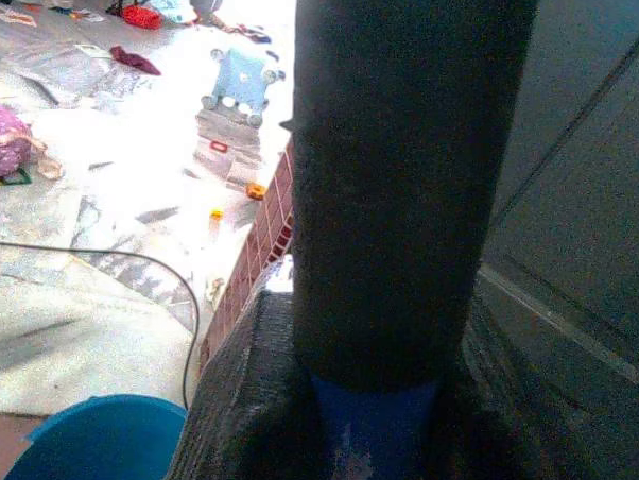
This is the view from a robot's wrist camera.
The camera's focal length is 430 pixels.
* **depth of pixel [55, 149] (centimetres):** 136.4
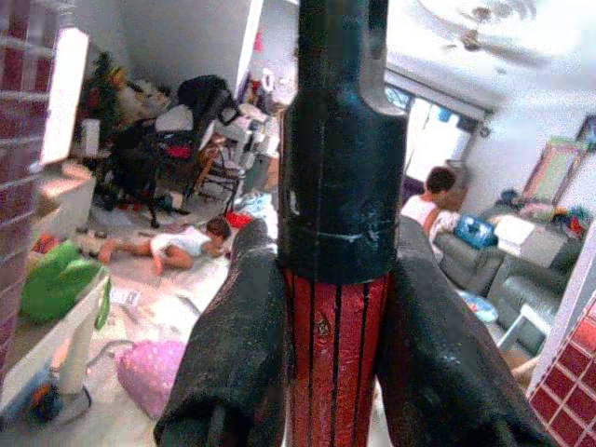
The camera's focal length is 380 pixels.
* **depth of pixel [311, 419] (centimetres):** 8.8
